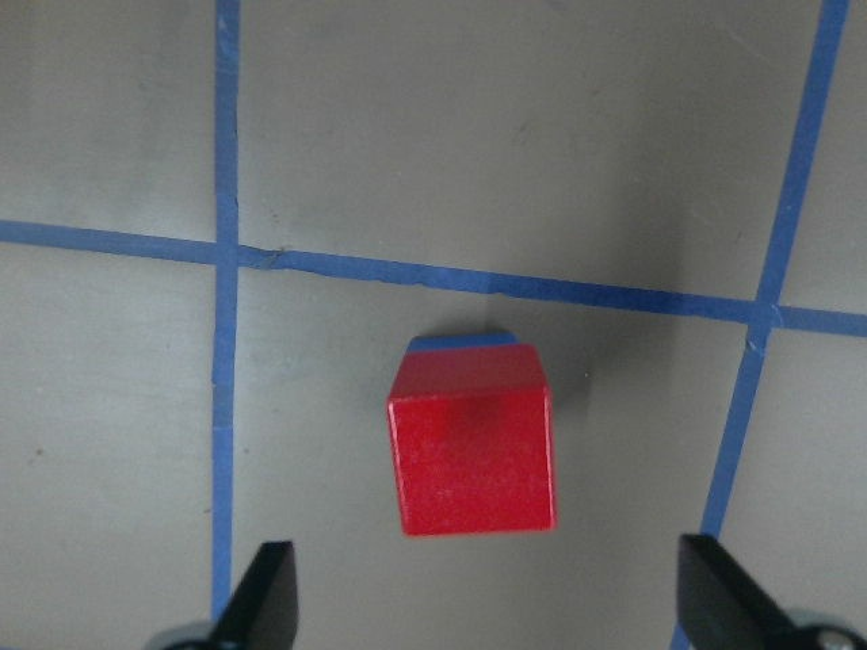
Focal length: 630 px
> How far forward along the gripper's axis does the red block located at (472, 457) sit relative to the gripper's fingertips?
Around 3.4 cm
